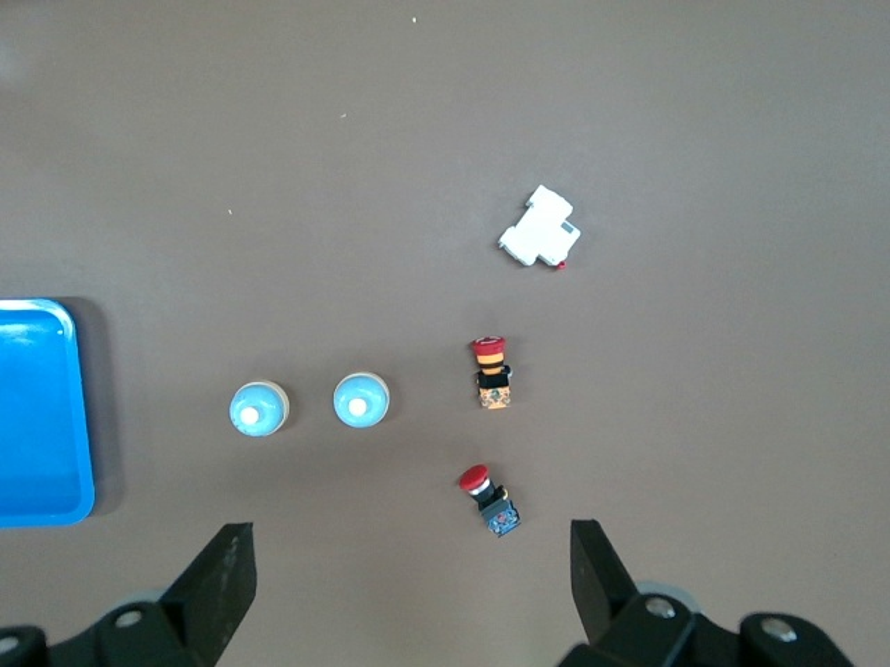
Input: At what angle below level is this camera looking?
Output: 84°
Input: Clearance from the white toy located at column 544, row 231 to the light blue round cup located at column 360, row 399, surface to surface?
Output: 19.7 cm
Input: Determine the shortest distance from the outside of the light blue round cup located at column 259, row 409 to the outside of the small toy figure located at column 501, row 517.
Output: 20.9 cm
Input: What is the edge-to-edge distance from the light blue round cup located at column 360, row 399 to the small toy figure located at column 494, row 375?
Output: 10.0 cm
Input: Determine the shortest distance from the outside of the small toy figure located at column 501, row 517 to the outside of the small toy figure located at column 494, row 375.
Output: 7.0 cm
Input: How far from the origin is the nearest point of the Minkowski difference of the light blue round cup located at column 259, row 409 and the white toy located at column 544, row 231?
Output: 29.1 cm
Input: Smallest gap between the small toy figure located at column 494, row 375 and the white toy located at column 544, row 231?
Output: 8.3 cm
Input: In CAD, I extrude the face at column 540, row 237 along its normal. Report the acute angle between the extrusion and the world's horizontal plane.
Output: 89°
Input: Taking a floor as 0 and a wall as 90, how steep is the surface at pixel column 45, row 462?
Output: 1°
